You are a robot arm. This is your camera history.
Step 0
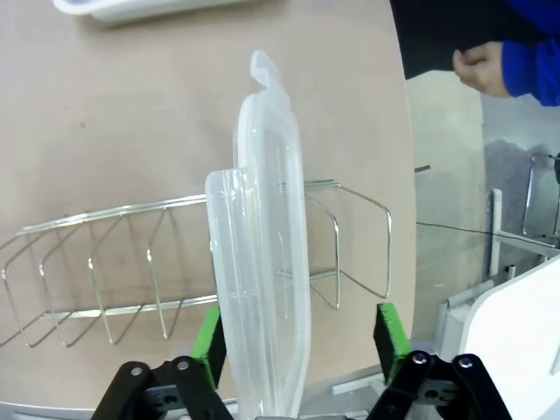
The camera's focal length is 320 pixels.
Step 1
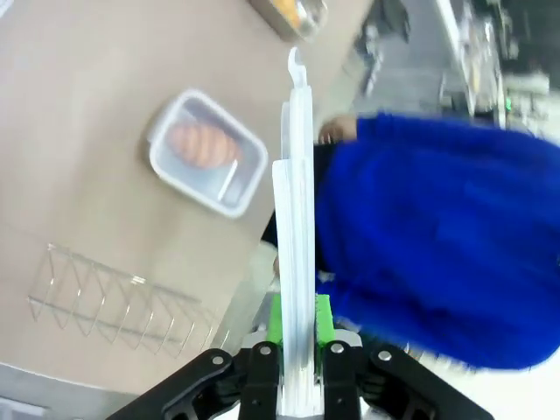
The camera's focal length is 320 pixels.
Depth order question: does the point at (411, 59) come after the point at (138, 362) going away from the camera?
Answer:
yes
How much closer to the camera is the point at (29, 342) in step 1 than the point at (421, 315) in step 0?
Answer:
109.3 centimetres
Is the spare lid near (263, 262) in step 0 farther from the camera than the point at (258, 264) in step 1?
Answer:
no
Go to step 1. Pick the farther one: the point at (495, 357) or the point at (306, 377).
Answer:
the point at (495, 357)
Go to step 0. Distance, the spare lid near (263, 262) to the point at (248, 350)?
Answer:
approx. 3.4 centimetres
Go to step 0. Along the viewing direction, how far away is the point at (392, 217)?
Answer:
approx. 30.3 centimetres
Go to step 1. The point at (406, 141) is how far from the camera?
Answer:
approx. 68.6 centimetres
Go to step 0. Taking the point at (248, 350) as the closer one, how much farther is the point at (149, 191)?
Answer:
approx. 14.1 centimetres
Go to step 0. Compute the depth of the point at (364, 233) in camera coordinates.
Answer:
approx. 30.0 centimetres
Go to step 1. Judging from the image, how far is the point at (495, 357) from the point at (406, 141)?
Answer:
approx. 50.3 centimetres
